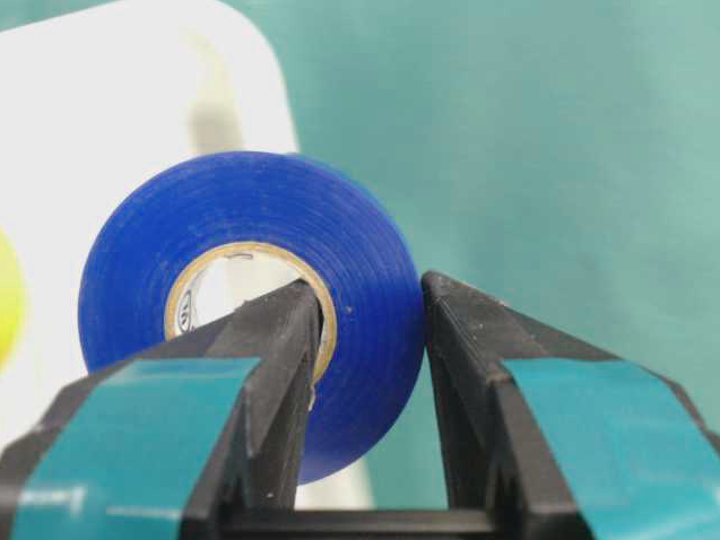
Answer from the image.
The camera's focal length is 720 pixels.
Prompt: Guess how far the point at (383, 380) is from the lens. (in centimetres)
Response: That's 15 cm.

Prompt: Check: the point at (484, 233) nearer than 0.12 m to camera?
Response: no

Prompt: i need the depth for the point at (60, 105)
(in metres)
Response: That's 0.24 m.

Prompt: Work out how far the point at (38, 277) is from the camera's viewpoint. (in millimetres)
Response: Looks like 244 mm.

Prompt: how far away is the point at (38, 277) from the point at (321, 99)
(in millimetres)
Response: It's about 114 mm.

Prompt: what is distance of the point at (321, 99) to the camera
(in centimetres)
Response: It's roughly 24 cm from the lens.

